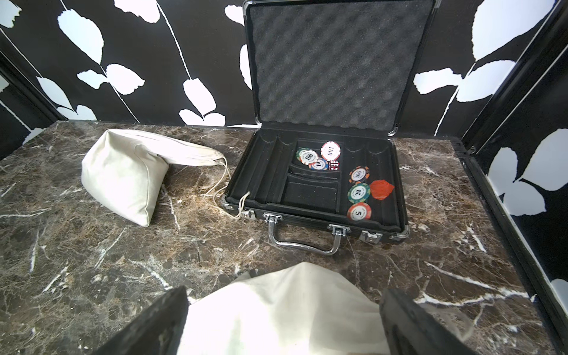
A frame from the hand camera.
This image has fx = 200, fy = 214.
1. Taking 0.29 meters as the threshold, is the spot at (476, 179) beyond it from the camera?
yes
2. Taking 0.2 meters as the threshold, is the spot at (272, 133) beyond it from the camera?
yes
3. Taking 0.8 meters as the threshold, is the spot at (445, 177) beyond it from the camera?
no
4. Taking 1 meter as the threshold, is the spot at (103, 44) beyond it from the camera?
no
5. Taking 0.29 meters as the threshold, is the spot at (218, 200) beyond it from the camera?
yes
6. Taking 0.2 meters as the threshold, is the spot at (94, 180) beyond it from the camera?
yes
